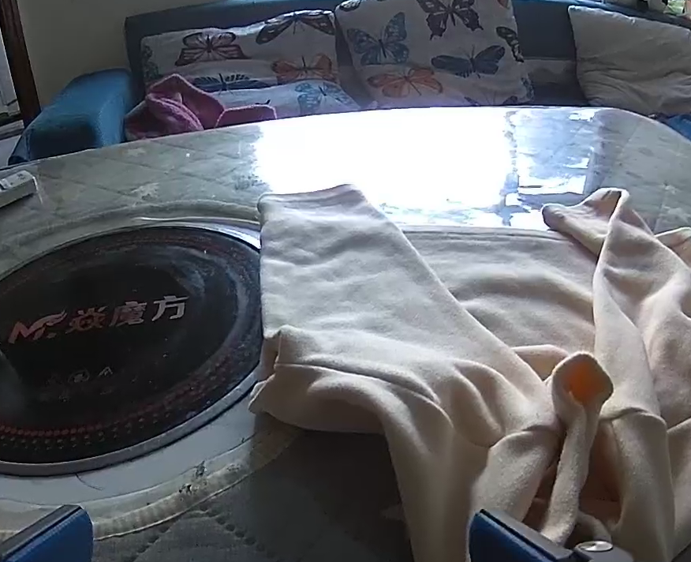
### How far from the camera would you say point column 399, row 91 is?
Somewhere near 180.6 centimetres.

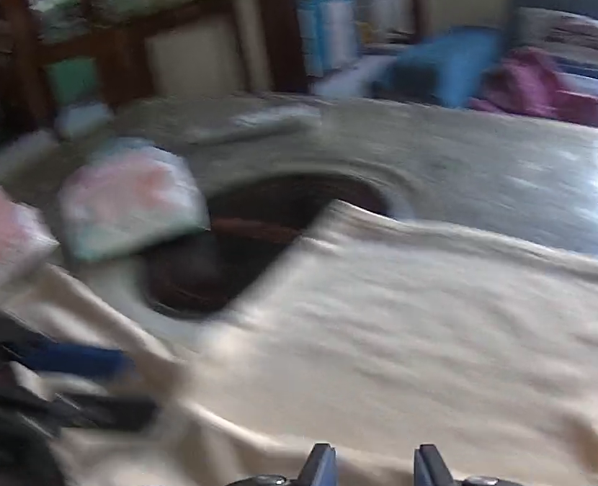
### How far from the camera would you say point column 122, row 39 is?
Somewhere near 203.8 centimetres.

